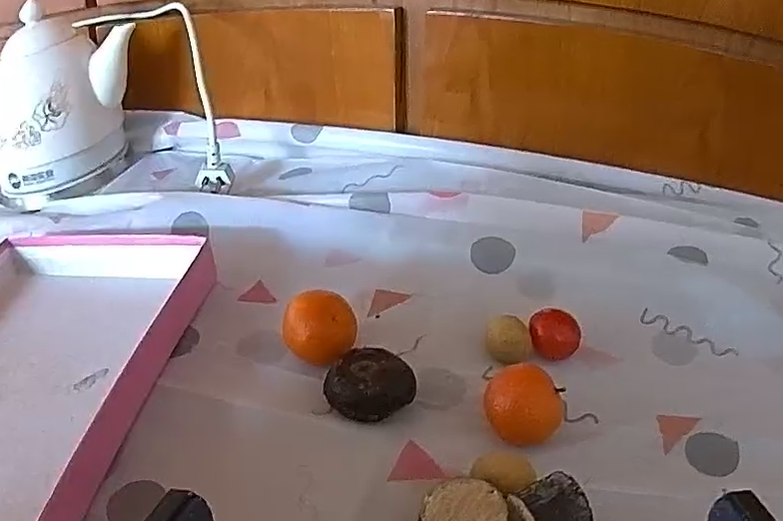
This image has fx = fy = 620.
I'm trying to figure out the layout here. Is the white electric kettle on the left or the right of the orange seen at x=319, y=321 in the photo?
left
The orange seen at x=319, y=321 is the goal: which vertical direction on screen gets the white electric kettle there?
down
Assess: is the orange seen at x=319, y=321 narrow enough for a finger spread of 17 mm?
no
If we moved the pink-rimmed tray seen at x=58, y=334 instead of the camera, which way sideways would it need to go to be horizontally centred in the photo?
right
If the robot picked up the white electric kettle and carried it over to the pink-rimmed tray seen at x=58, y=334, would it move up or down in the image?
down
